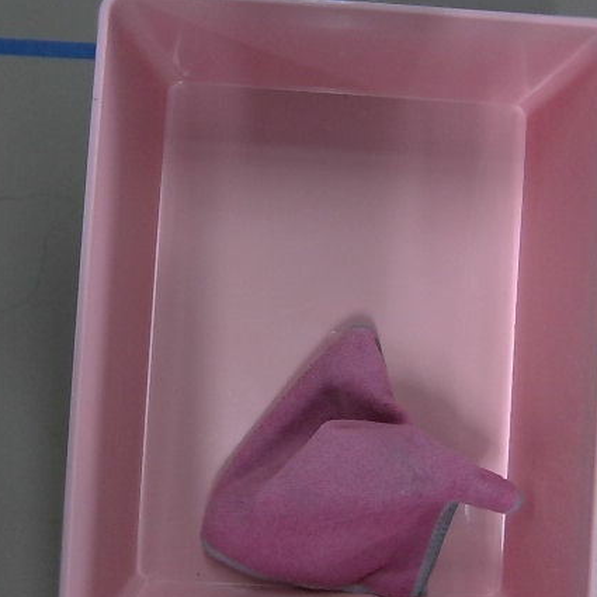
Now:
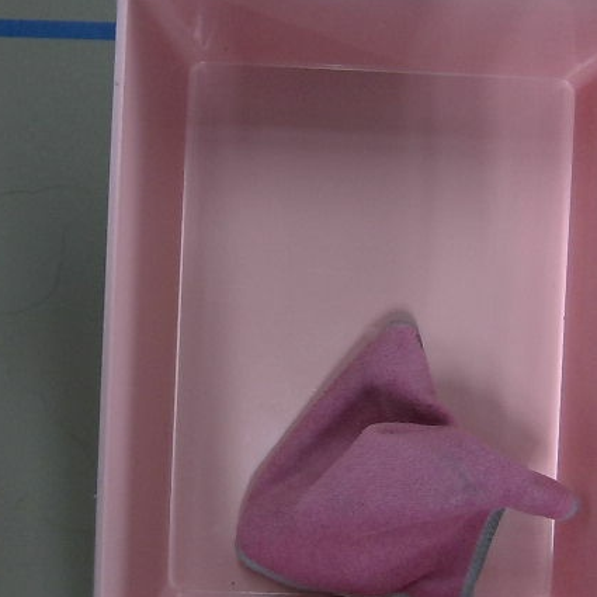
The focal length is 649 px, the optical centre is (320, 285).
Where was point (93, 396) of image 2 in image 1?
[70, 392]
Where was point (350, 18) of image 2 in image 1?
[314, 45]
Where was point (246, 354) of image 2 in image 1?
[216, 355]
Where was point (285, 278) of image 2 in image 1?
[254, 284]
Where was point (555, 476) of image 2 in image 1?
[504, 474]
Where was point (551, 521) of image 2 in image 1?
[501, 517]
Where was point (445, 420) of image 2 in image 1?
[401, 419]
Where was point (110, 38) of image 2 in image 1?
[95, 58]
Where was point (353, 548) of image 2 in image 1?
[310, 538]
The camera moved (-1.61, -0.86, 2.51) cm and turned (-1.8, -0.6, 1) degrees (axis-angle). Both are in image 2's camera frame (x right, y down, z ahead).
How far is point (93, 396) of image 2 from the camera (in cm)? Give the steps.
Same point in image 1: (70, 392)
Lens distortion: small
Without the rotation = (70, 392) rotated by (1.8, 0.6, -1) degrees = (81, 375)
Parallax in y = 375 - 396 = -21 px
Pixels from centre = 375 - 285 = 90 px
Depth = (focal length · move down - pixels from centre · move ahead) / parallax = (649 · (-0.86) - 90 · 2.51) / (-21) = (-558.14 - 225.9) / (-21) = -784.04 / (-21) = 37.3 cm
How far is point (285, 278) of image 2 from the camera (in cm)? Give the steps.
Same point in image 1: (254, 284)
Lens distortion: small
Without the rotation = (254, 284) rotated by (1.8, 0.6, -1) degrees = (261, 265)
Parallax in x = 261 - 285 = -24 px
Pixels from centre = 261 - 320 = -59 px
Depth = (focal length · move right - pixels from centre · move ahead) / parallax = (649 · (-1.61) - (-59) · 2.51) / (-24) = (-1044.89 - (-148.09)) / (-24) = -896.8 / (-24) = 37.4 cm
